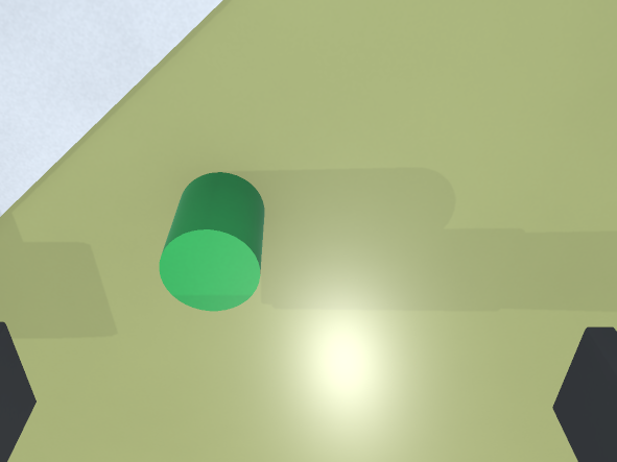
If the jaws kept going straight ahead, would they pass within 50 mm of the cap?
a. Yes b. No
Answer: a. Yes
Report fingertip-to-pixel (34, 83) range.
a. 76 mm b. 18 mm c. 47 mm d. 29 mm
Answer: a. 76 mm
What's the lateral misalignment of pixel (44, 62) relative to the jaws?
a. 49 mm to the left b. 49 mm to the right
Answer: a. 49 mm to the left
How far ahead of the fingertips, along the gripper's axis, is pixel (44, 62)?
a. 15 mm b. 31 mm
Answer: b. 31 mm
